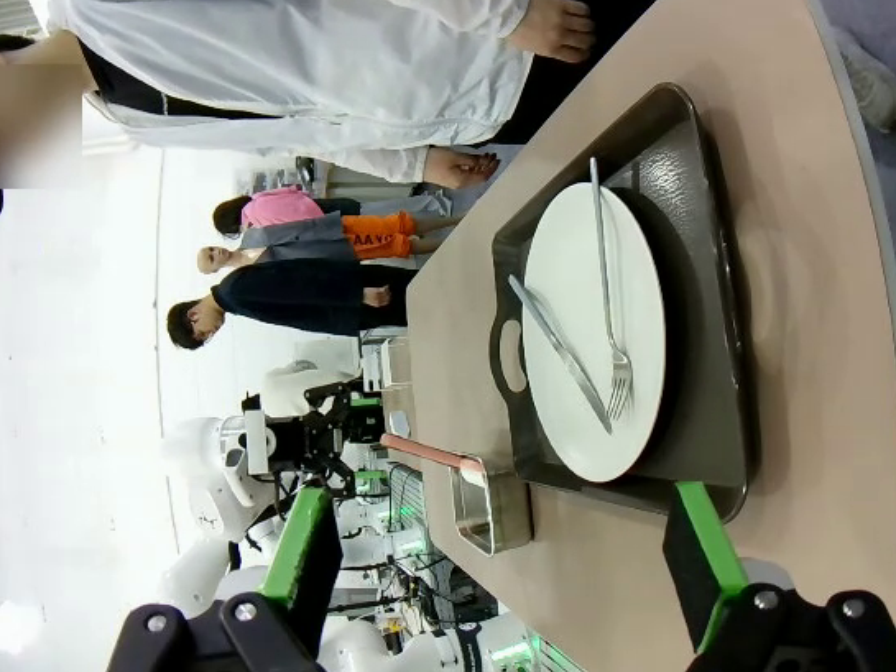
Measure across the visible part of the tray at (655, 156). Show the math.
Actual size ≈ 29.9 cm
Edges: (592, 143), (638, 506)
Size in pixels = √((638 - 592)² + (506 - 143)²) = 366 px
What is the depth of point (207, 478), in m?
0.707
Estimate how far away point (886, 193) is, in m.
1.016
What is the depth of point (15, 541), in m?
3.482
